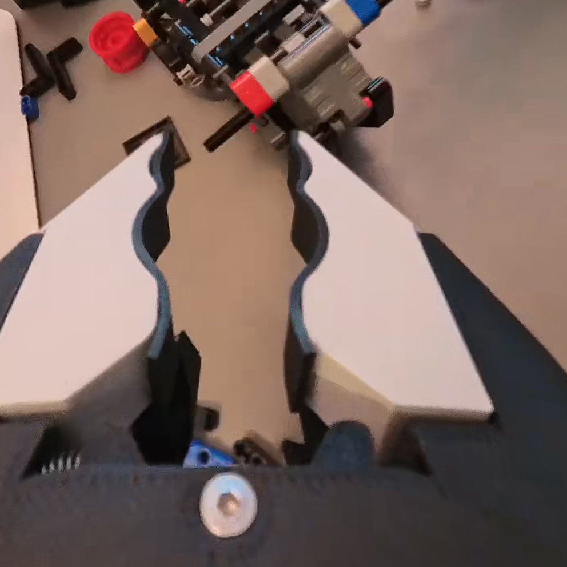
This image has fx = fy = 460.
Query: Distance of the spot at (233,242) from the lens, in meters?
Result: It's roughly 0.225 m from the lens.
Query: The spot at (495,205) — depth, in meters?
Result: Around 0.203 m.
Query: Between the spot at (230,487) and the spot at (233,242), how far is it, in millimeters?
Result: It comes to 174 mm.
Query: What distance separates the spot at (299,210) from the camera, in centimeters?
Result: Depth: 10.4 cm.
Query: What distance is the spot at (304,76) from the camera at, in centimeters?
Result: The depth is 14.7 cm.
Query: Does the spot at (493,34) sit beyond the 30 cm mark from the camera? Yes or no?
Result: no
